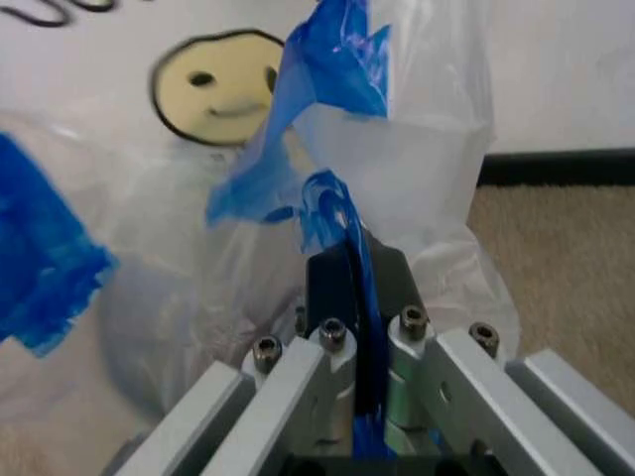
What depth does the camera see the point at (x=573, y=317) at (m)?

0.409

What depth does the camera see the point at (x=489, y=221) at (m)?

0.499

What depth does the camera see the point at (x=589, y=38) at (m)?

0.373

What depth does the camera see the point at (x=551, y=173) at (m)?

0.487

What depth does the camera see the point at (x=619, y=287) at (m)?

0.415

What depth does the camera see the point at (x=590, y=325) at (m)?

0.401

